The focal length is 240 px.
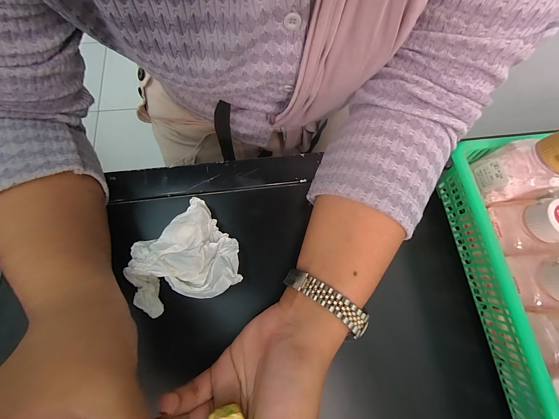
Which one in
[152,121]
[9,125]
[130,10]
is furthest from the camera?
[152,121]

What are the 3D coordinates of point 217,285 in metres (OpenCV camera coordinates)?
(-0.052, 0.064, 0.197)

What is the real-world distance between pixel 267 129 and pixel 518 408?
369 mm

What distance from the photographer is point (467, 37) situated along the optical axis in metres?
0.15

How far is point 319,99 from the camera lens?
0.725 ft

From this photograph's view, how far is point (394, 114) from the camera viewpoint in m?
0.18

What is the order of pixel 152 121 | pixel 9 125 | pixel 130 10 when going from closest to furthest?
pixel 130 10 < pixel 9 125 < pixel 152 121

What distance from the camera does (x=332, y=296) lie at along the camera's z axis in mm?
159

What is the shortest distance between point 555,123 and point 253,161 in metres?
0.54

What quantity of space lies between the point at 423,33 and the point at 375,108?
2.12 inches

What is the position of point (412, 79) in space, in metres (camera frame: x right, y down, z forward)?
(0.102, -0.100, 0.180)

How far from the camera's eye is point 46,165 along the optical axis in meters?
0.17

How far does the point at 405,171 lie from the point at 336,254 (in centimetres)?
7.9

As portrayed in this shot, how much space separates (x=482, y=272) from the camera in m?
0.20

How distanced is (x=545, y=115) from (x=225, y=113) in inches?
21.60

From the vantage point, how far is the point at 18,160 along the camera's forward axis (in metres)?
0.17

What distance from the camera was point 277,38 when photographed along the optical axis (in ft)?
0.54

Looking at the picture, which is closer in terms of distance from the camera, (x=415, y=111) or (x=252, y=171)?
(x=415, y=111)

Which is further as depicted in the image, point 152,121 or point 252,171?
point 152,121

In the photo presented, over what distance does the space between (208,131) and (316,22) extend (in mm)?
260

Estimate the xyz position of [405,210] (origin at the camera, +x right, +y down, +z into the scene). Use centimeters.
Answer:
(9.2, 0.1, 17.1)

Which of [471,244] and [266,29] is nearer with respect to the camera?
[266,29]

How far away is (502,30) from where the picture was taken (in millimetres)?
143
